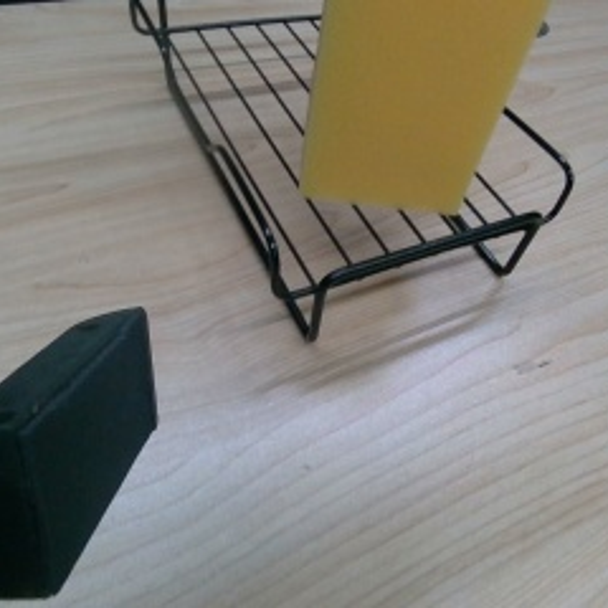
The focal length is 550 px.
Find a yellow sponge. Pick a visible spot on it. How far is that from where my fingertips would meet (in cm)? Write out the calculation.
Where the fingertips would meet: pixel (376, 340), depth: about 11.4 cm
Yellow sponge: pixel (421, 57), depth: about 18.3 cm
Ahead = object depth - fingertip depth = 18.3 - 11.4 = 6.9 cm
Right of the fingertips: about 2.1 cm
Down from the fingertips: about -9.0 cm
Total distance = sqrt(ahead^2 + right^2 + down^2) = sqrt(6.9^2 + 2.1^2 + (-9.0)^2) = 11.5 cm
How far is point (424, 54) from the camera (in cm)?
18.2
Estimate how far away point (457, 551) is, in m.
0.191
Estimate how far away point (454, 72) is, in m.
0.187
